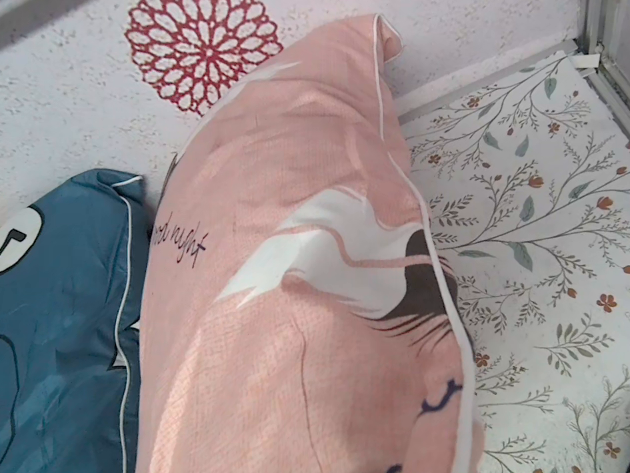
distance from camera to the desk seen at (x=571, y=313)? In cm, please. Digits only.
39.7
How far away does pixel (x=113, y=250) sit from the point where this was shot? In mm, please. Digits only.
614
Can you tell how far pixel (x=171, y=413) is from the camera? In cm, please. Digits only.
20.2
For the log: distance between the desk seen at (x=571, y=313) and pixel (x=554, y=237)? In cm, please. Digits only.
8.0
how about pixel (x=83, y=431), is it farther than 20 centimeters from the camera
Yes
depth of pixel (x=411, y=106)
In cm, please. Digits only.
61.7
